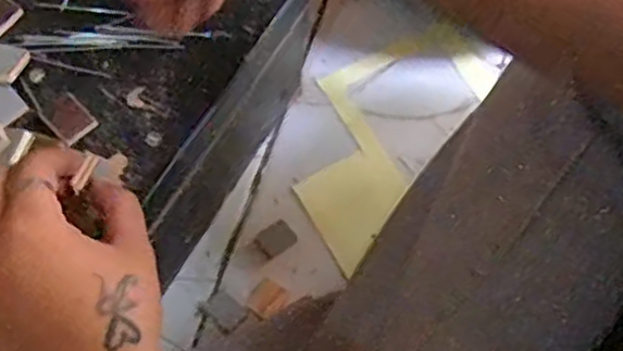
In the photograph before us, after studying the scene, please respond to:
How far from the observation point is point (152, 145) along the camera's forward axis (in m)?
0.380

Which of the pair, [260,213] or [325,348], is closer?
[325,348]

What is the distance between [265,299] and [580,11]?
0.866ft

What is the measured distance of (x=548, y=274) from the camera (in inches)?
15.14

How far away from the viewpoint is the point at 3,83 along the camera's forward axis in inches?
14.74

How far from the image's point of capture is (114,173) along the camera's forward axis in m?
0.369

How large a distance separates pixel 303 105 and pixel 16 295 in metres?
0.299

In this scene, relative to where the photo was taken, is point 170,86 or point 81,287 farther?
point 170,86

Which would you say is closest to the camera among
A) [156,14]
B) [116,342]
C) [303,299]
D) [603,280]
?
[116,342]

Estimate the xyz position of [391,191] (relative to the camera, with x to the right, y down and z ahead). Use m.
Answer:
(0.056, 0.012, 0.523)

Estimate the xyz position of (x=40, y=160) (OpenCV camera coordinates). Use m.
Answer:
(-0.119, -0.007, 0.311)

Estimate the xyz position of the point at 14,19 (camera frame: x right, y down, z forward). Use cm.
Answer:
(-16.6, -8.8, 39.8)

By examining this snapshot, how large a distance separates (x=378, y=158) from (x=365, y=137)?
0.018 meters

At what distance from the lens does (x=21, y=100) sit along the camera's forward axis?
376mm

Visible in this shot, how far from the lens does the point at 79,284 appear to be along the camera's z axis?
0.923ft

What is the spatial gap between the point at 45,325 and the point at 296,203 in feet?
0.829

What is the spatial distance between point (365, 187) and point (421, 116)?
7.2cm

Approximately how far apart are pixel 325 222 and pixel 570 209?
179 mm

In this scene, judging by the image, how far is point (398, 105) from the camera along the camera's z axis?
55.0cm

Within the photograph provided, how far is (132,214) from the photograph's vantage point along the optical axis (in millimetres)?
324

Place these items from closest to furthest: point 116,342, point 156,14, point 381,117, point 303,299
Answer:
point 116,342
point 156,14
point 303,299
point 381,117

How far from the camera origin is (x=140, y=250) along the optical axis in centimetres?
31.1

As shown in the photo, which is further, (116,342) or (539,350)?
(539,350)
